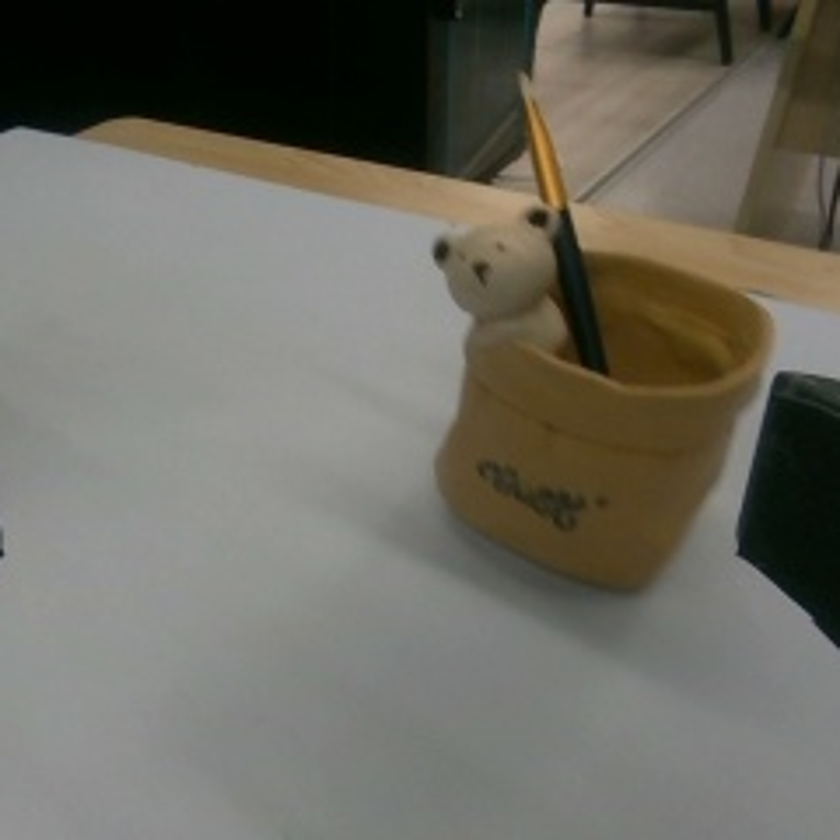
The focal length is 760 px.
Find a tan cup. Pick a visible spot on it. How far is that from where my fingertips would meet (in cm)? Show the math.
Where the fingertips would meet: at (374, 464), depth ≈ 11.2 cm
Tan cup: at (579, 460), depth ≈ 20.1 cm
Forward = object depth − fingertip depth = 20.1 − 11.2 = 8.9 cm
Right of the fingertips ≈ 6.1 cm
Down from the fingertips ≈ 0.4 cm
Straight-line distance = √(forward² + right² + down²) = √(8.9² + 6.1² + 0.4²) = 10.8 cm
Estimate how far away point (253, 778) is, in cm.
19.3
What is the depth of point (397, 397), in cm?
30.9
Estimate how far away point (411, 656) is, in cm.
21.7
